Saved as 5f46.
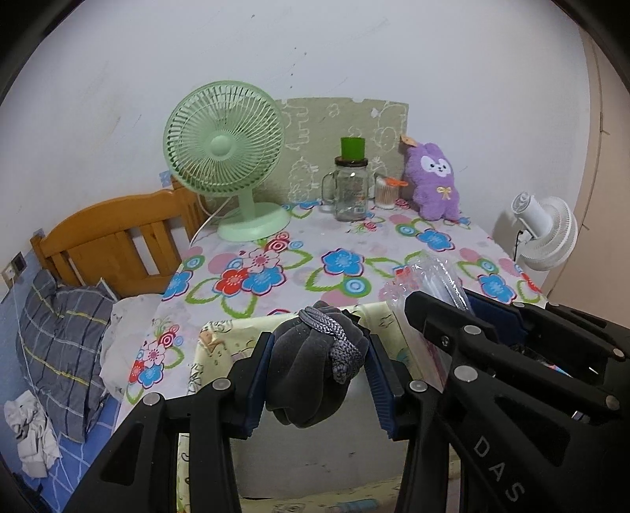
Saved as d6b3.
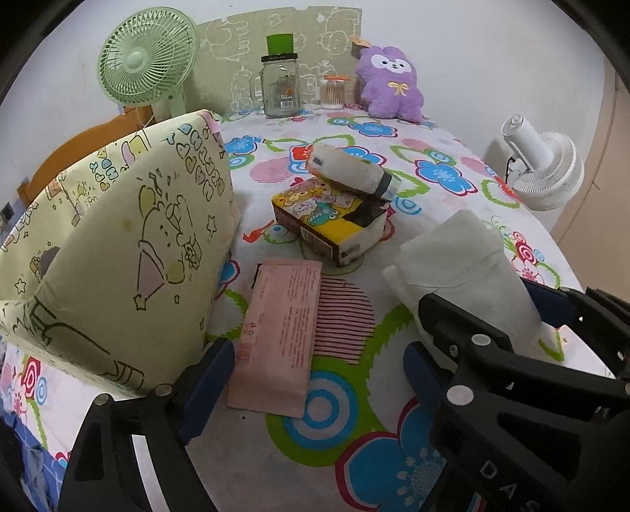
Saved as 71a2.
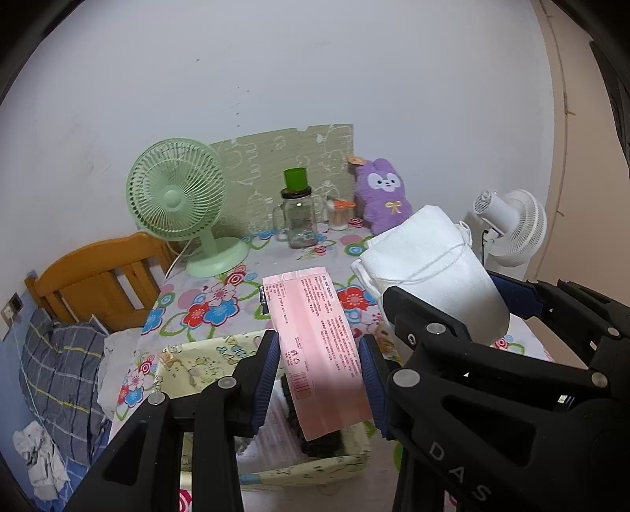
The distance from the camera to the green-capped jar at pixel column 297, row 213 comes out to 541 millimetres.
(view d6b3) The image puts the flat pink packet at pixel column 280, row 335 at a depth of 124 millimetres.
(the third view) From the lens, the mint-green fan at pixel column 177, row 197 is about 376 millimetres away.
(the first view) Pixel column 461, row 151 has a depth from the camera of 571 millimetres.
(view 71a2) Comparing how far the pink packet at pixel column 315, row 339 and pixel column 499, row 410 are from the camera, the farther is the pink packet at pixel column 315, row 339.
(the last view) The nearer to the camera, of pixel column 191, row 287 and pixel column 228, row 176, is pixel column 191, row 287.
